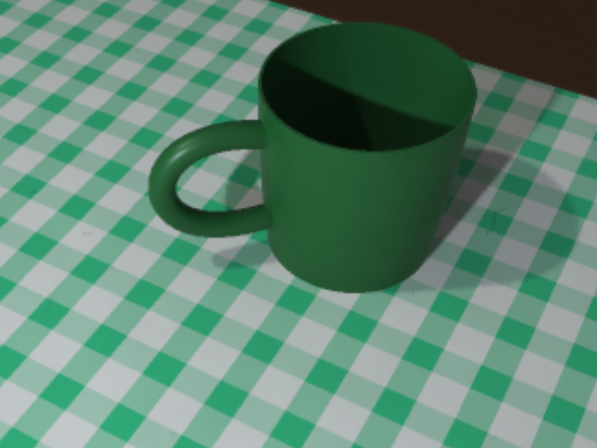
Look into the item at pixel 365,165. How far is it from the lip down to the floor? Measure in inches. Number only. 2.7
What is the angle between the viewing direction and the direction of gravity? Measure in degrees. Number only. 46
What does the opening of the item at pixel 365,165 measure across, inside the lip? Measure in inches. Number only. 2.8
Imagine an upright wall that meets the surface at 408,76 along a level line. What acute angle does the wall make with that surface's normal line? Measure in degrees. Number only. 89
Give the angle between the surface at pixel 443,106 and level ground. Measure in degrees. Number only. 88
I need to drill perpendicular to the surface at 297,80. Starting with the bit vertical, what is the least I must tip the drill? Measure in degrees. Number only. 88
